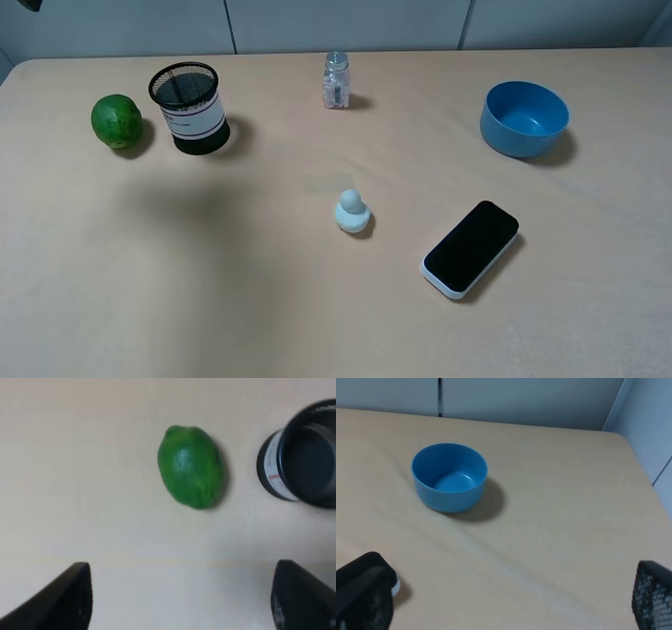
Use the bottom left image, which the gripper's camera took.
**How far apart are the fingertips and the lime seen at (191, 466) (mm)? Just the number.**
162

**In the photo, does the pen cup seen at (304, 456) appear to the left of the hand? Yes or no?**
no

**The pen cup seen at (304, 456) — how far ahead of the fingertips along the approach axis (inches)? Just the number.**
5.3

